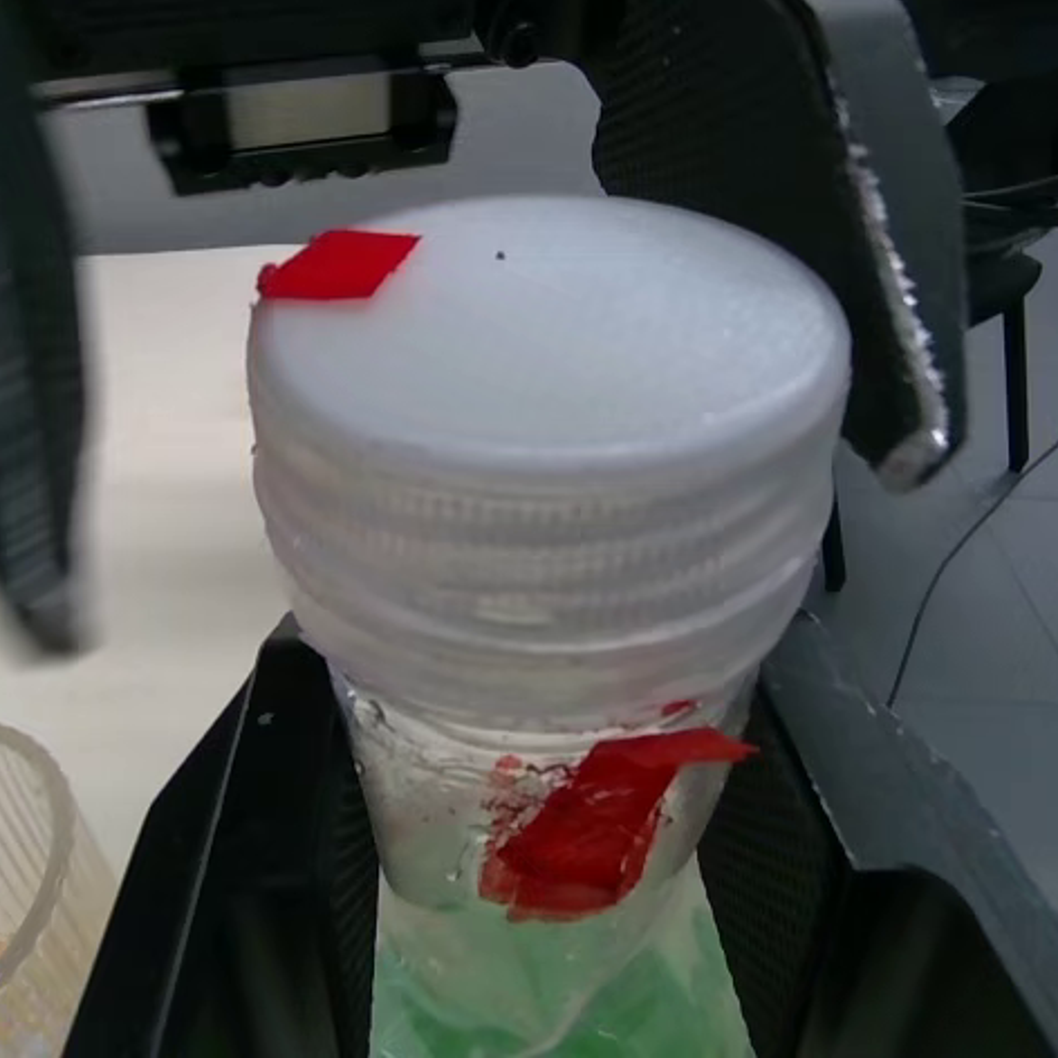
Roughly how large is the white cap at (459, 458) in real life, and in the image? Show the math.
Physical size ≈ 3.5 cm
Endpoints: (256, 458), (830, 458)
Size in the image = 830 - 256 = 574 px
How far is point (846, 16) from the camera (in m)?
0.061
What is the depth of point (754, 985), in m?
0.067
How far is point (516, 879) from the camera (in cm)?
6.5
